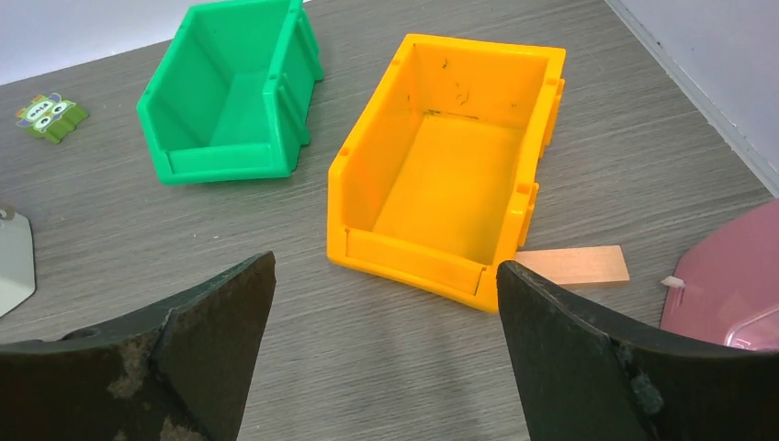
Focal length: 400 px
Query: Is the orange bin at (450, 165) beyond where the jaws end up after a 20 centimeters advance along their pointing direction?
Result: no
Query: gap between jaw tips and the small wooden block at (575, 265)? Answer in centimetres.
Result: I'd put it at 16.7 centimeters.
Query: How far must the end effector move forward until its tips are level with the green bin at (230, 101)? Answer in centimetres.
Result: Around 28.4 centimeters to go.
Query: lateral offset of the green bin at (230, 101) from the gripper fingers? Answer in centimetres.
Result: Looks like 17.0 centimeters left.
Query: quick check: the orange bin at (450, 165) left or right of the tool tip
Result: Right, judging by the image.
